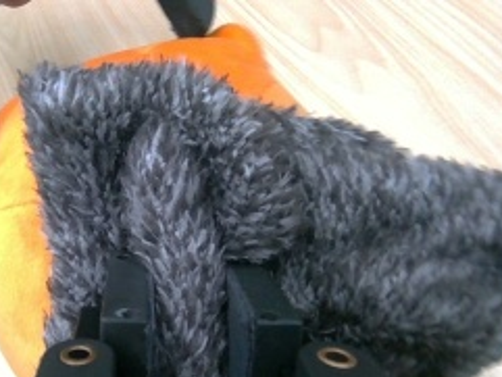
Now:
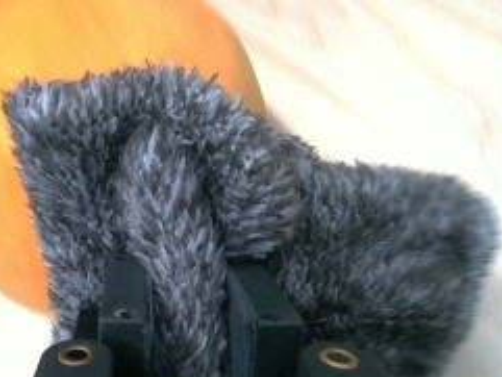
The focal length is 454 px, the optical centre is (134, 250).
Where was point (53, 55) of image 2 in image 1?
hidden
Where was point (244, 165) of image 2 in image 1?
moved
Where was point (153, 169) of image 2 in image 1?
moved
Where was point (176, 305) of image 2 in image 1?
moved
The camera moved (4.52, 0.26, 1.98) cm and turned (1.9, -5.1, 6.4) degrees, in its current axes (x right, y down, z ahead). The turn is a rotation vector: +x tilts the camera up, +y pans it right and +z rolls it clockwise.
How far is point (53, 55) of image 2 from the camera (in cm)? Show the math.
In image 1: hidden, so can't triangulate
Depth by eye ≈ 12.2 cm
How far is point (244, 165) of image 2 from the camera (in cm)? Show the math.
In image 1: it moved, so can't triangulate
Depth by eye ≈ 8.3 cm
